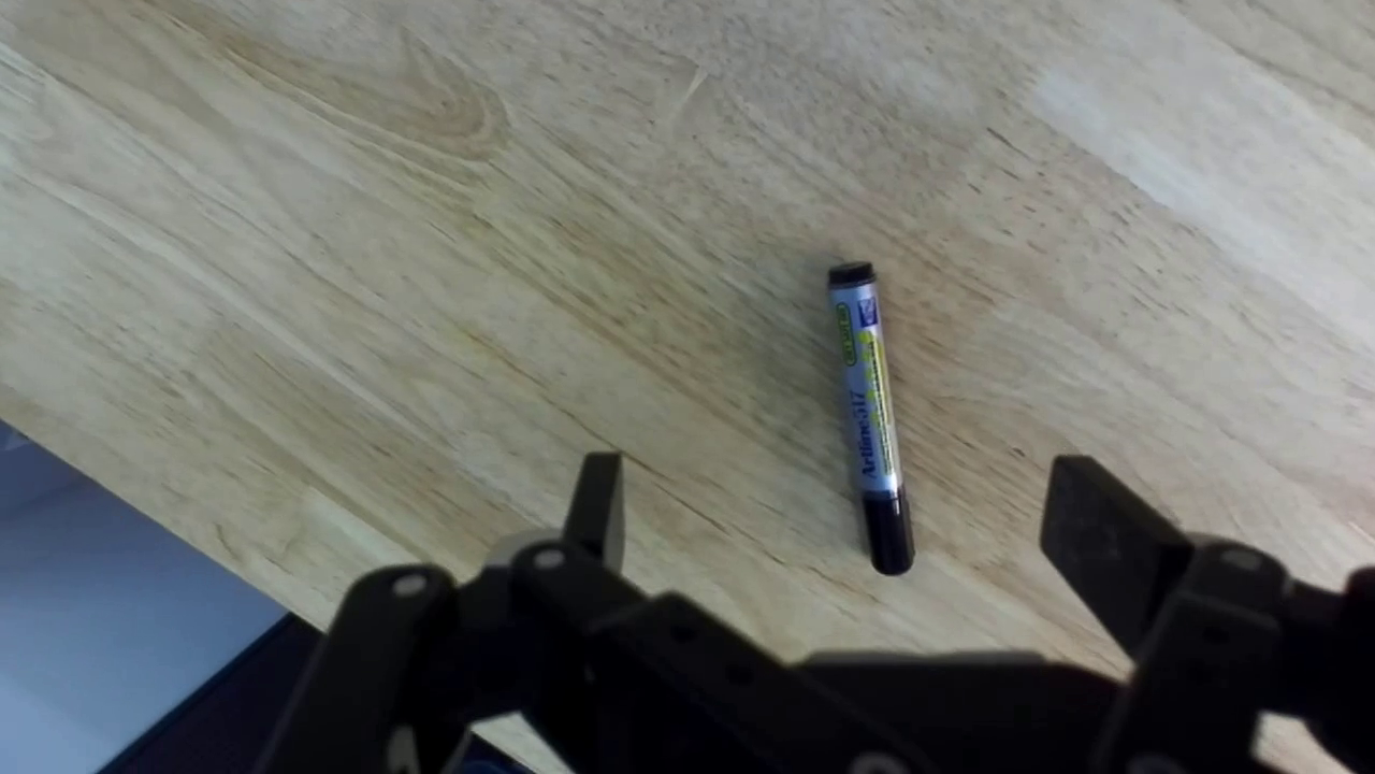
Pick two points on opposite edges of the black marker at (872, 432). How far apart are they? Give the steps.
True span ≈ 12.7 cm
Opposite edges: (849, 264), (893, 575)
Span in the image = √((893 − 849)² + (575 − 264)²) = 314 px
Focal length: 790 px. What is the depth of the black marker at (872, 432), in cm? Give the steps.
Depth = focal length × true span / span in the image = 790 × 12.7 / 314 = 32.0 cm
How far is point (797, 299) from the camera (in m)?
0.312
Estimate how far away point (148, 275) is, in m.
0.360
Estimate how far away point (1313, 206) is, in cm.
27.4
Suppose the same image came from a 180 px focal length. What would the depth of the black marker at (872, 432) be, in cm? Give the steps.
Depth = focal length × true span / span in the image = 180 × 12.7 / 314 = 7.3 cm
